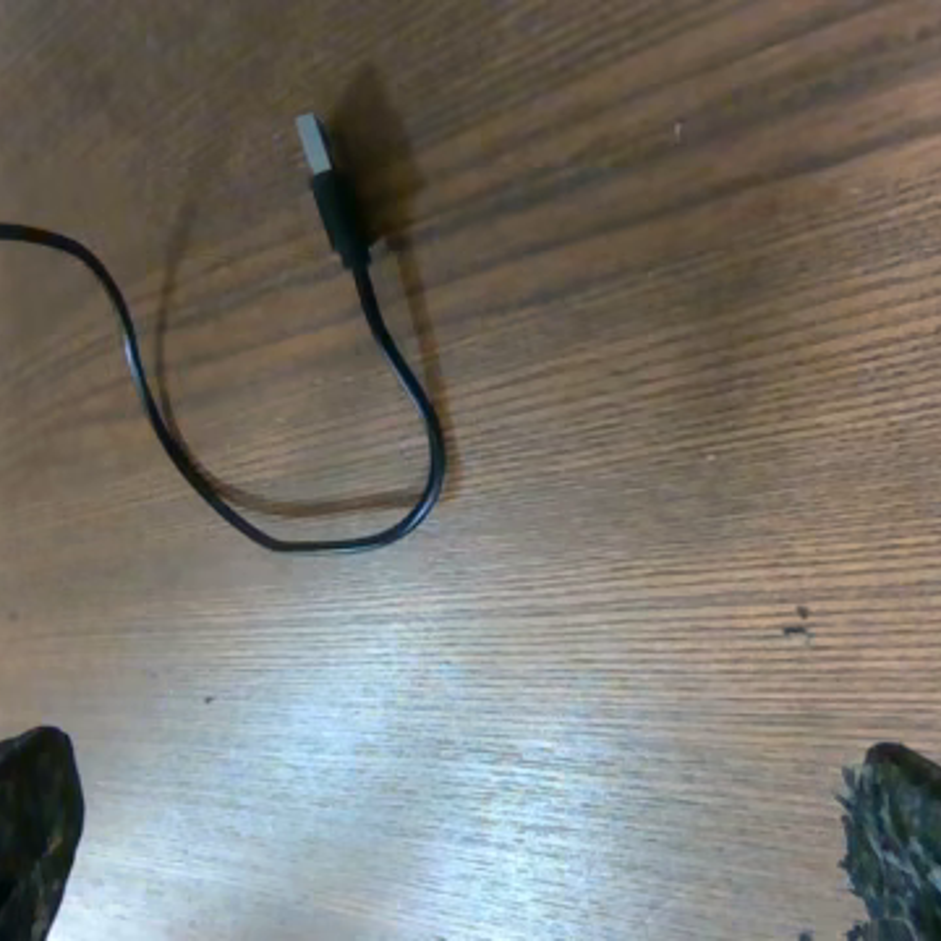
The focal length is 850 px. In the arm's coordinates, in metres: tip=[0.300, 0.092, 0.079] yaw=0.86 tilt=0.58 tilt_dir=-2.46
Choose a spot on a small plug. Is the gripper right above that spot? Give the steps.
Small plug: pixel (333, 192)
Spot straight below the gripper: (725, 522)
Offset right in the picture ≈ -0.091 m
Offset up in the picture ≈ 0.059 m
Picture right, in the arm's axes = (cos(yaw), sin(yaw)) = (cos(0.86), sin(0.86)) = (0.652, 0.758)
Picture up, in the arm's axes = (-sin(yaw), cos(yaw)) = (-0.758, 0.652)
Move = offset right · picture right + offset up · picture up = -0.091 · (0.652, 0.758) + 0.059 · (-0.758, 0.652) = (-0.104, -0.031) m
Goal = tip + move = (0.300, 0.092) + (-0.104, -0.031) = (0.196, 0.061) m
Length of the move = √((-0.104)² + (-0.031)²) = 0.109 m
Lined up (within 0.02 m)? 0.109 ≥ 0.02, so no
